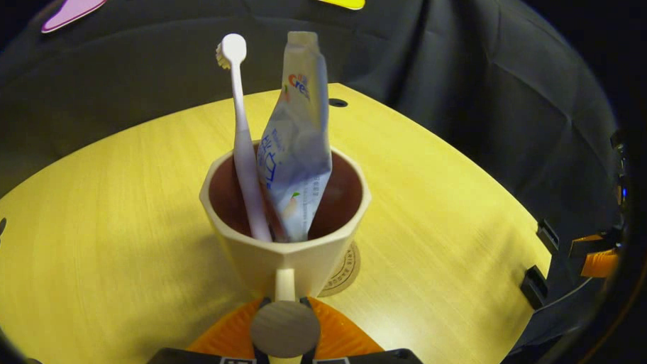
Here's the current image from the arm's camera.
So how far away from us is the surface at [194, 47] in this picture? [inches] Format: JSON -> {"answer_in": 11.2}
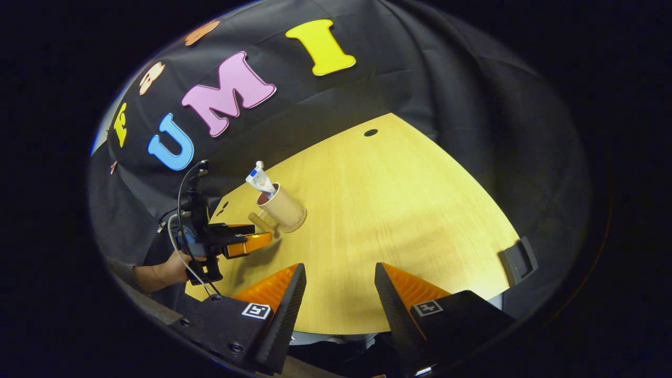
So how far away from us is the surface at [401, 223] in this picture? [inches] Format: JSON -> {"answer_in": 10.0}
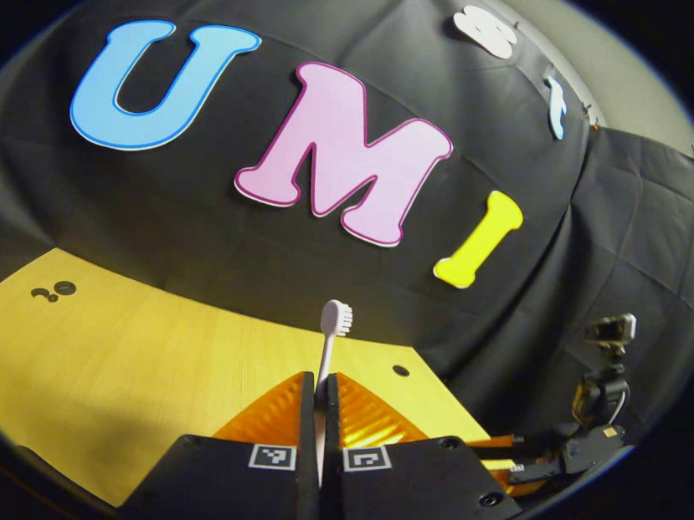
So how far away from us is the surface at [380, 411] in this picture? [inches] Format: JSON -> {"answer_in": 3.9}
